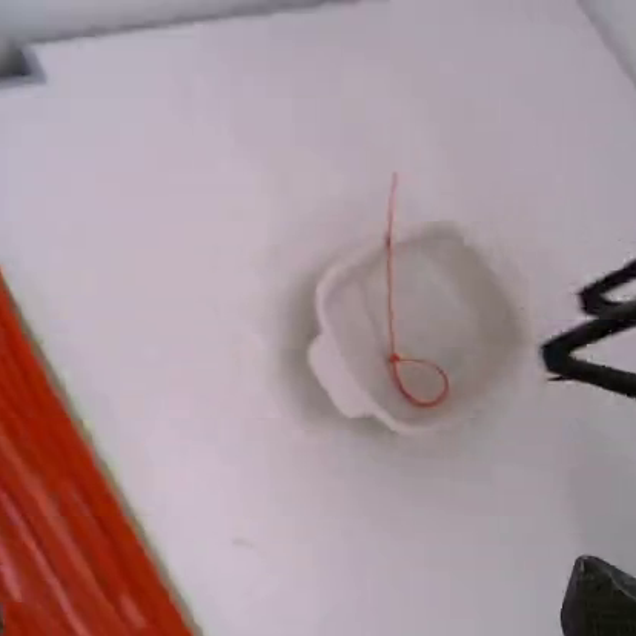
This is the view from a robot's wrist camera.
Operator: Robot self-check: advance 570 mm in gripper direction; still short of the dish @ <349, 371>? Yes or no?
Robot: no
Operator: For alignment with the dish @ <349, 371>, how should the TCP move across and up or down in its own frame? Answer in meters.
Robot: 0.046 m right and 0.103 m down.
